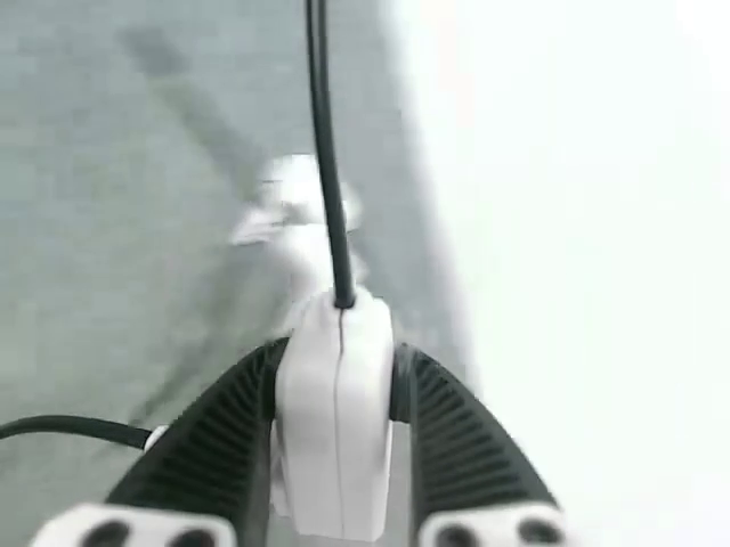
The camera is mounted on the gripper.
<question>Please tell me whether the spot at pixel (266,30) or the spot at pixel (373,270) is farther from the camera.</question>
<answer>spot at pixel (373,270)</answer>
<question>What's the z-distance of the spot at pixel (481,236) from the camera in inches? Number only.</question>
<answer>17.3</answer>
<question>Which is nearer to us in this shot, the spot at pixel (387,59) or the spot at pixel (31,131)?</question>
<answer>spot at pixel (31,131)</answer>
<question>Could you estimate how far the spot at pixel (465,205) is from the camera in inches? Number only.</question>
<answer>17.3</answer>
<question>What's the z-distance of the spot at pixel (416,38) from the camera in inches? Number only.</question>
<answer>16.0</answer>
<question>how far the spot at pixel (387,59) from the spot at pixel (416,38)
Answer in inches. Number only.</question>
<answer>1.6</answer>
